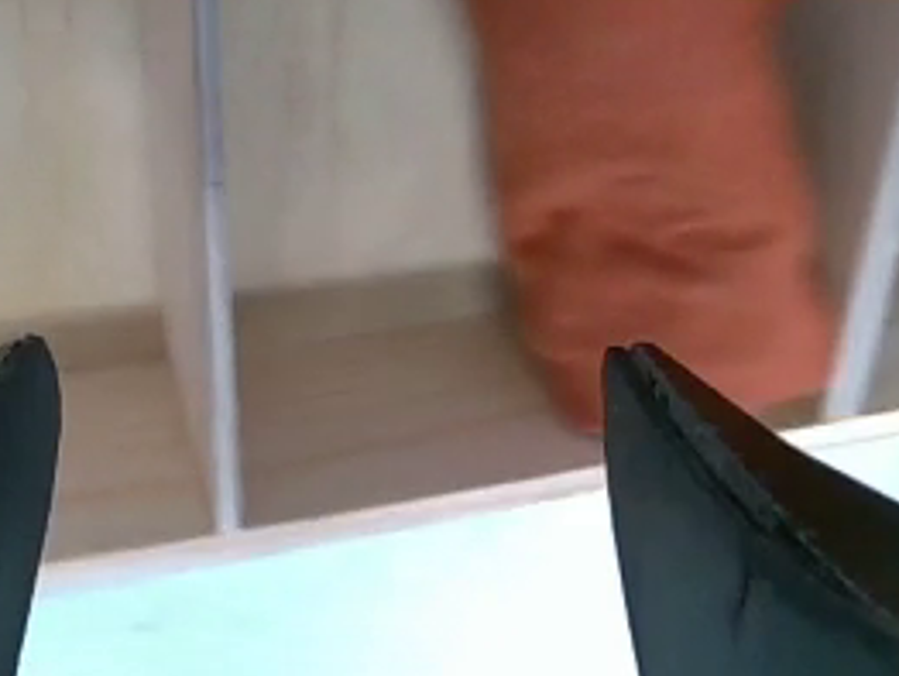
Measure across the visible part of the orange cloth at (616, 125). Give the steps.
Actual span ≈ 4.8 cm
Edges: (490, 140), (786, 107)
Apparent span = √((786 − 490)² + (140 − 107)²) = 298 px
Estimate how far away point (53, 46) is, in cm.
21.4
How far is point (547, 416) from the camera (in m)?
0.235
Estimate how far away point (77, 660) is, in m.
0.278
